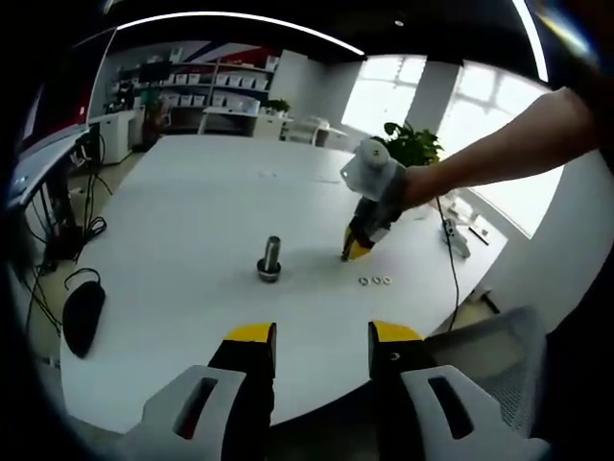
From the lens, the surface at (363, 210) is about 344 millimetres away.
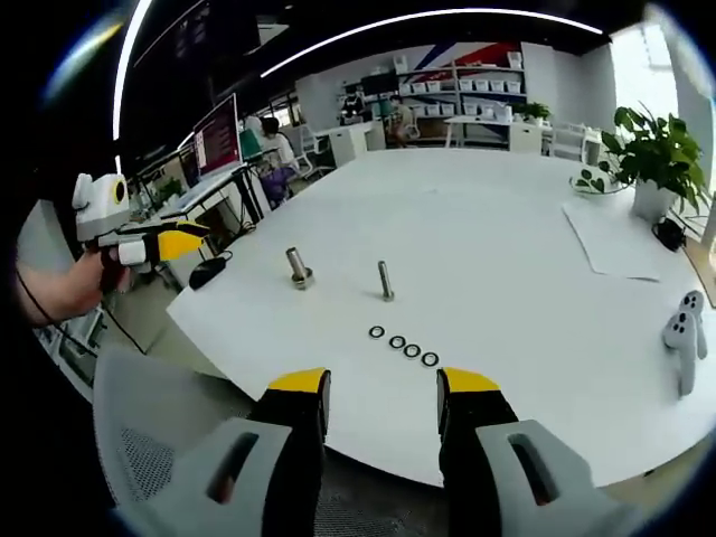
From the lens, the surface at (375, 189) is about 672 millimetres away.
